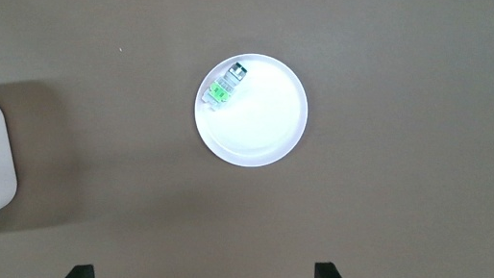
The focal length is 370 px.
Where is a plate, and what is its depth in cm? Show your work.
Location: (259, 126)
Opposite edges: (194, 110), (307, 110)
Span in pixels = 307 - 194 = 113 px
True span: about 18.4 cm
Distance = focal length * true span / span in pixels = 370 * 18.4 / 113 = 60.2 cm
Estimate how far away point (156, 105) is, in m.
0.626
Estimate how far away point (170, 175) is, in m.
0.639
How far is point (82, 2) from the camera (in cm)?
61.1
